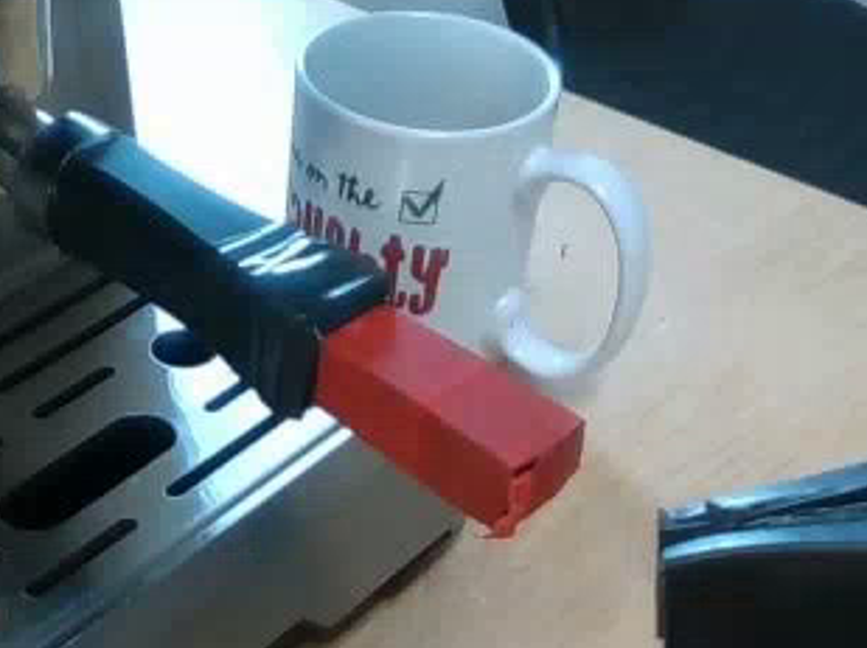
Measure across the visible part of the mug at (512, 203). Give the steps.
True size ~ 12.5 cm
Endpoints: (299, 68), (645, 288)
Size in the image = sqrt((645 - 299)**2 + (288 - 68)**2) = 410 px
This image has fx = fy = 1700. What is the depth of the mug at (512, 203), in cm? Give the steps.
Distance = focal length * true size / size in the image = 1700 * 12.5 / 410 = 51.8 cm
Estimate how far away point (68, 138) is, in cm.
34.5
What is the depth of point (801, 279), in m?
0.614
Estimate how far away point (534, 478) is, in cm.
28.1
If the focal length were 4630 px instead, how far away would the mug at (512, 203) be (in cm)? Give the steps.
Distance = focal length * true size / size in the image = 4630 * 12.5 / 410 = 141.2 cm
